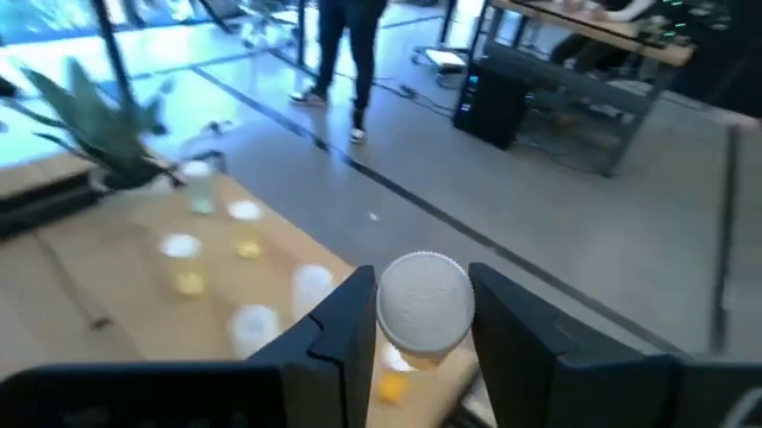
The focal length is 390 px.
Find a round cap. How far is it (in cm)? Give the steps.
Pixel: (424, 302)
Opposite edges: (425, 252), (425, 356)
Size in pixels = 356 - 252 = 104 px
Actual size: about 2.6 cm
Distance from the camera = focal length * actual size / size in pixels = 390 * 2.6 / 104 = 9.8 cm
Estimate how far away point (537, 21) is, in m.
2.913
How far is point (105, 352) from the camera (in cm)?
45.3
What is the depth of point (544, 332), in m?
0.067
